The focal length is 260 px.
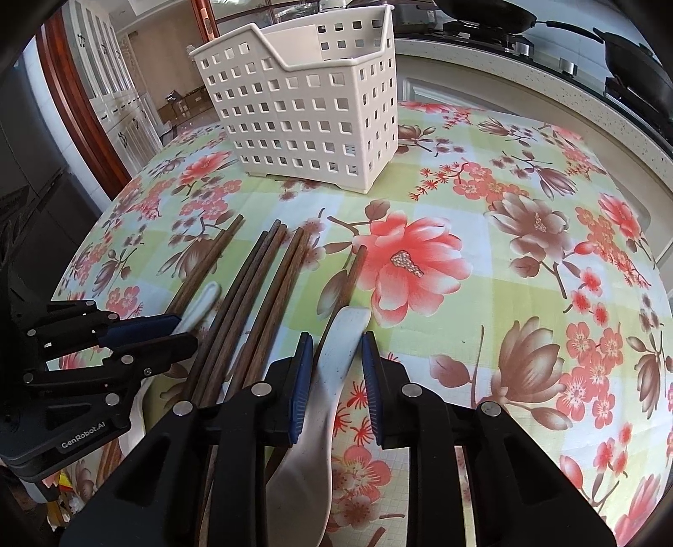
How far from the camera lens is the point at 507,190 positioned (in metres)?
0.184

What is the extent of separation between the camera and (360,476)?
9.5 cm

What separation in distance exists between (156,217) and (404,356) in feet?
0.976

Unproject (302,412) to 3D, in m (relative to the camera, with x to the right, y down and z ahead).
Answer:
(-0.013, 0.048, 0.083)

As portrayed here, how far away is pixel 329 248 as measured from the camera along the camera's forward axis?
0.567 feet

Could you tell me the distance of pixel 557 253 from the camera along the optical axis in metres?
0.142

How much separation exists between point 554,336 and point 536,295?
0.098 ft

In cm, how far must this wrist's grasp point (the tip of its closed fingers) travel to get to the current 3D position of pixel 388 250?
7.2

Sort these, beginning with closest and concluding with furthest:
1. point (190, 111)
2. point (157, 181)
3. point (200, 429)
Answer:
point (200, 429) < point (157, 181) < point (190, 111)

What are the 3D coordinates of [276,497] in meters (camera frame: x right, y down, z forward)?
(-0.028, 0.100, 0.085)

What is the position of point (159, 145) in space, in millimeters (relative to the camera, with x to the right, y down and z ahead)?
(-2324, -1716, 2442)

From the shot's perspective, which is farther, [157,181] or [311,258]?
[157,181]

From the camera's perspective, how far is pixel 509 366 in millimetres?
111

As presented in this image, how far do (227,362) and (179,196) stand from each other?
0.753 feet

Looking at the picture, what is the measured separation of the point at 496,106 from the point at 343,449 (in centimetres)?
55.9

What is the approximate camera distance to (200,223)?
0.217 m

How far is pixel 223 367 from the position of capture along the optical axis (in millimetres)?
133

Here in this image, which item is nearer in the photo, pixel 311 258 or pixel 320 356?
pixel 320 356

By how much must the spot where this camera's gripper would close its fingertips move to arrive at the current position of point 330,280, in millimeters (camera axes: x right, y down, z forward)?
(-6, -35, 30)

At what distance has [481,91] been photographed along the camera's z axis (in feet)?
1.133

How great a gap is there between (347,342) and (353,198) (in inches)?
4.78

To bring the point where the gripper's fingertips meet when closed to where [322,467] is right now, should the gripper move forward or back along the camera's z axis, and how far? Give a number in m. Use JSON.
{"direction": "back", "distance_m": 0.038}

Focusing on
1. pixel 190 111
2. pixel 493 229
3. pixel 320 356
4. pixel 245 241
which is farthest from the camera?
pixel 190 111

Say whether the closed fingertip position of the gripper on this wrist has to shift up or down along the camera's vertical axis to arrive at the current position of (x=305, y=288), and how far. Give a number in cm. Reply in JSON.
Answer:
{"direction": "up", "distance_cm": 3.0}

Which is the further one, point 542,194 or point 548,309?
point 542,194

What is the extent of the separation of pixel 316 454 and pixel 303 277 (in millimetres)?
104

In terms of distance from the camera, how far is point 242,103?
0.543ft
